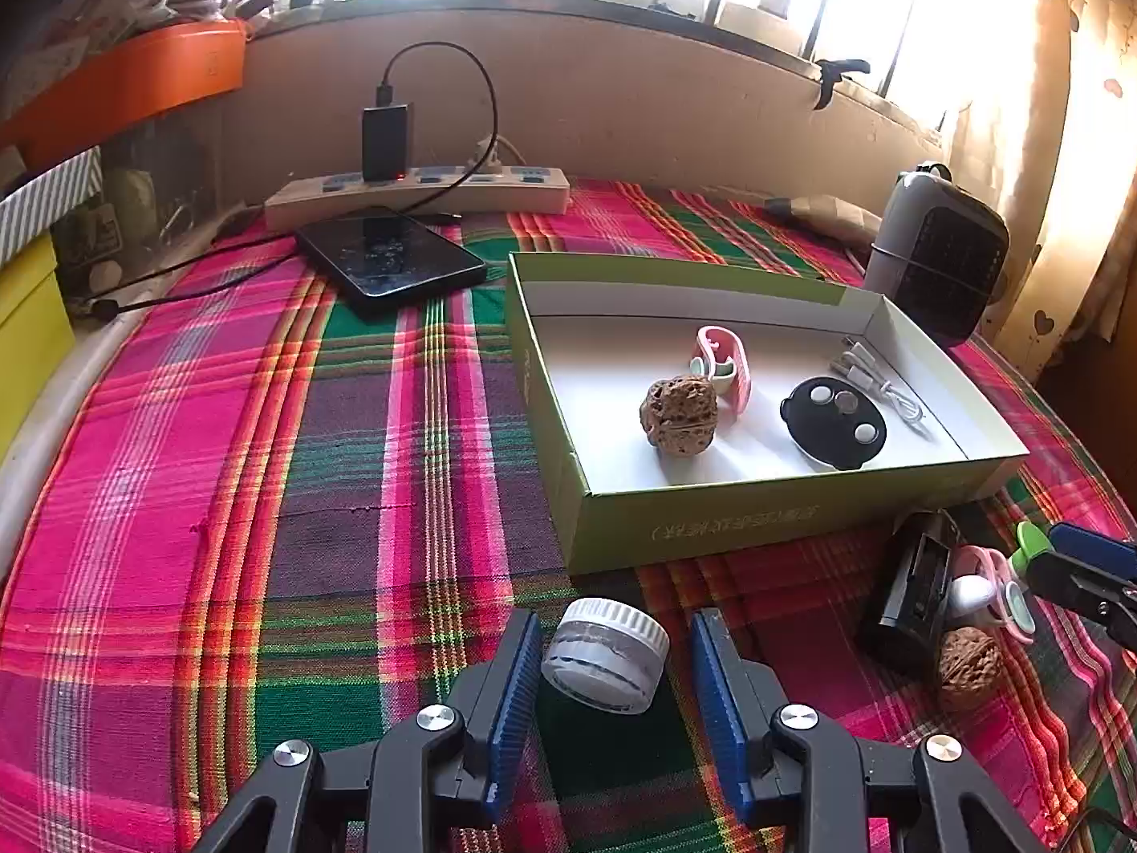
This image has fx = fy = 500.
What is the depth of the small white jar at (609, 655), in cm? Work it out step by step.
Real size ≈ 2.6 cm
Edge pixels: (554, 635), (661, 675)
Apparent size = sqrt((661 - 554)^2 + (675 - 635)^2) = 114 px
Depth = focal length * real size / apparent size = 500 * 2.6 / 114 = 11.4 cm
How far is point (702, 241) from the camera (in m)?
0.37
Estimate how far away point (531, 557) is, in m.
0.14
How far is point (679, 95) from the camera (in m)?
0.42
